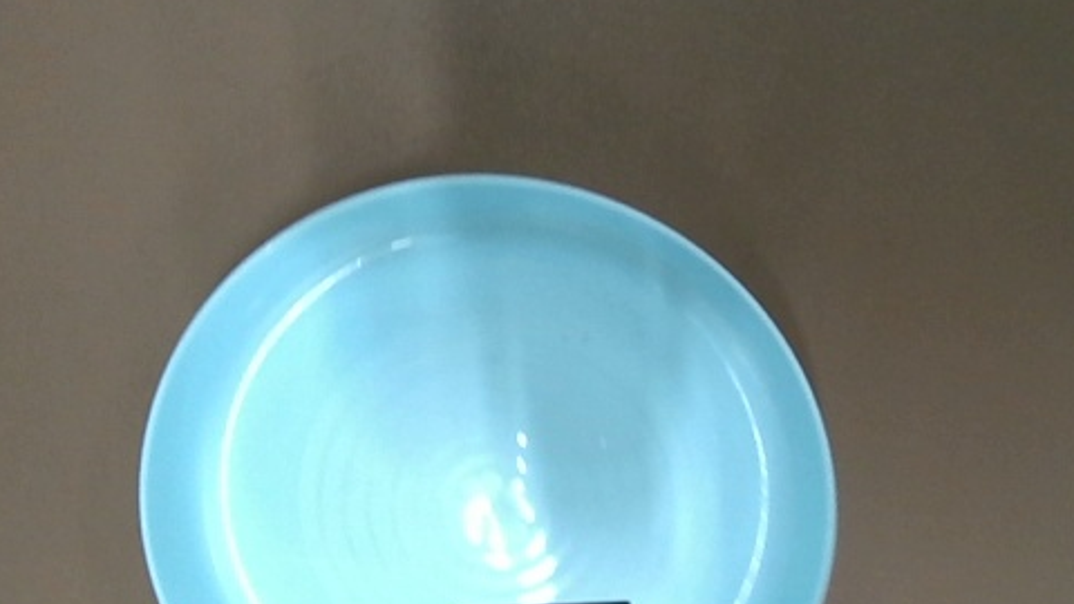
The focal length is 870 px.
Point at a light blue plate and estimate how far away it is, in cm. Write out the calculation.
Location: (470, 390)
Opposite edges: (141, 474), (830, 459)
Size in the image = √((830 - 141)² + (474 - 459)²) = 689 px
Actual size ≈ 18.2 cm
Distance from the camera = focal length · actual size / size in the image = 870 · 18.2 / 689 = 23.0 cm
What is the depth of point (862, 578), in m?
0.26
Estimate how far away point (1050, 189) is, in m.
0.23
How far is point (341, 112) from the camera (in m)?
0.22
